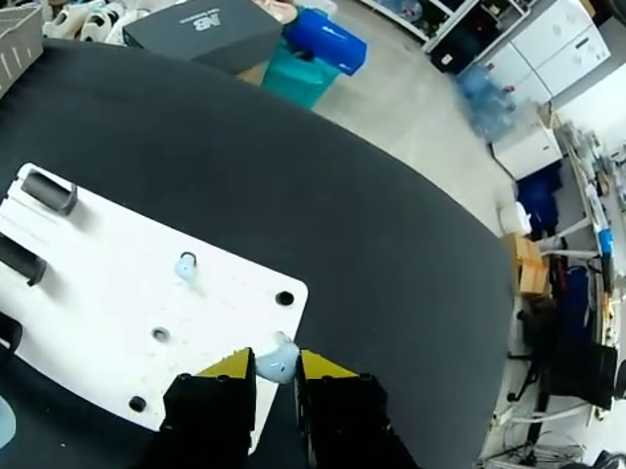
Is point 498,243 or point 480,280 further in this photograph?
point 498,243

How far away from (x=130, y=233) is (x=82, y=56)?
0.270 metres

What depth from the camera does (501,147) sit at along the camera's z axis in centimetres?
196.5

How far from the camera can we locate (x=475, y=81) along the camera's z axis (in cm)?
209.6

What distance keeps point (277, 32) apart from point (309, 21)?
52.2cm

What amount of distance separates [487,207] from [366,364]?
79.42 inches

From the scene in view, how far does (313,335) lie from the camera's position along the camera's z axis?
0.230 m

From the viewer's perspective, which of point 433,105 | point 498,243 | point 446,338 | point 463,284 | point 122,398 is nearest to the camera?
point 122,398

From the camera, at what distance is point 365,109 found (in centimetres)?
152.0

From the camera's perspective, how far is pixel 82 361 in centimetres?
14.0

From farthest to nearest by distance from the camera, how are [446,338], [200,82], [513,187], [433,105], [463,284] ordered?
[513,187] > [433,105] > [463,284] > [446,338] > [200,82]

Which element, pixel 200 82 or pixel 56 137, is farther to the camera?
pixel 200 82

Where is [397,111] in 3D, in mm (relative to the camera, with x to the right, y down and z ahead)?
(567, -796, 1649)

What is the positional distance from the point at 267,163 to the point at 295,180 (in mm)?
31

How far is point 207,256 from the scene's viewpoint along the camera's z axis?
20.4 cm

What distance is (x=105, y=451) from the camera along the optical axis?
4.99 inches

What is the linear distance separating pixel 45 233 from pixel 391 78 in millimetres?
2150

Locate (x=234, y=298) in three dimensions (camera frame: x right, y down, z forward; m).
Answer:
(-0.060, 0.049, 0.204)

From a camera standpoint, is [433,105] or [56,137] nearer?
[56,137]

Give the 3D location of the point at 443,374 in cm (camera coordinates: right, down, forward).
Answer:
(16.1, 16.3, 27.8)

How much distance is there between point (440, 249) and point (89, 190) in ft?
1.259

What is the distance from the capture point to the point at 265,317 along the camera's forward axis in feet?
0.689

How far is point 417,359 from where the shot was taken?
0.267 m
